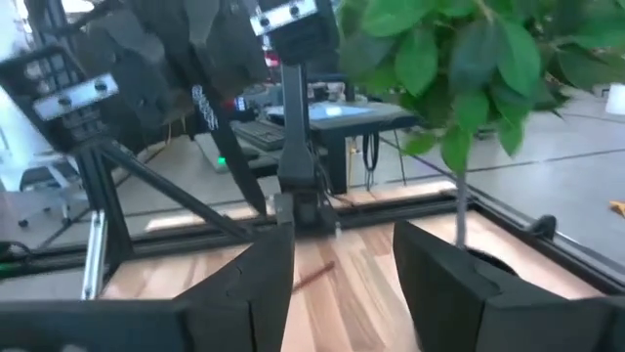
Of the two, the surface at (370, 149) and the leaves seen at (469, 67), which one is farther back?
surface at (370, 149)
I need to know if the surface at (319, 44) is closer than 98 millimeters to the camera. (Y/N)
N
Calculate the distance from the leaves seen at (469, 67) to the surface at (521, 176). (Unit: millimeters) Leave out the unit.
3406
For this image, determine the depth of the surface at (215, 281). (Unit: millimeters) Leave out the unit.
66
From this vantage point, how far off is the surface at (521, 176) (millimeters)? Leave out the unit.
3010
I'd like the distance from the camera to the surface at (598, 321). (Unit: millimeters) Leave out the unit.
37
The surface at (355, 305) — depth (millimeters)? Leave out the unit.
442
